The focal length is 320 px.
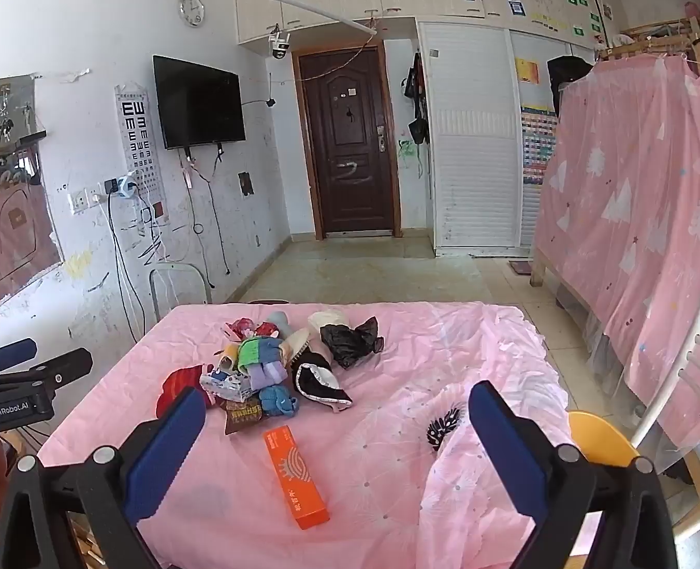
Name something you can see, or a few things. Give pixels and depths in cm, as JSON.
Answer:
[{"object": "brown snack packet", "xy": [242, 414], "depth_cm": 27.4}, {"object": "orange box", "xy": [295, 476], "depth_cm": 20.2}, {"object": "crumpled black bag", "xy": [350, 341], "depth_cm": 34.3}]

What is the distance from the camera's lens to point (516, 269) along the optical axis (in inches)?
89.27

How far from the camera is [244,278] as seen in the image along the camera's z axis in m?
2.32

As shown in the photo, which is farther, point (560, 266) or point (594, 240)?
point (560, 266)

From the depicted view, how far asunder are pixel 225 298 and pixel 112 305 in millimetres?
988

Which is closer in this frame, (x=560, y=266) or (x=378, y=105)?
(x=560, y=266)

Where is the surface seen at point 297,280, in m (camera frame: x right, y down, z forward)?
(-0.402, -0.029, 2.444)

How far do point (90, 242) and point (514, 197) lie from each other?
9.280 ft

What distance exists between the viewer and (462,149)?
224.3 centimetres

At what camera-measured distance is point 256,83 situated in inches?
92.87

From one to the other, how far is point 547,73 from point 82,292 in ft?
11.05

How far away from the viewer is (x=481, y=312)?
0.42m

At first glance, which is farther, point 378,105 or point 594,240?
point 378,105

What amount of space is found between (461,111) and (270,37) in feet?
5.28

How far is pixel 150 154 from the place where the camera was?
125.9 cm

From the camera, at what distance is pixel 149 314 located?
4.272ft

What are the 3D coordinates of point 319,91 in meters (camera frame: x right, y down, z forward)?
(-0.274, -1.909, 2.719)

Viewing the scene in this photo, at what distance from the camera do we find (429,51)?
6.300ft
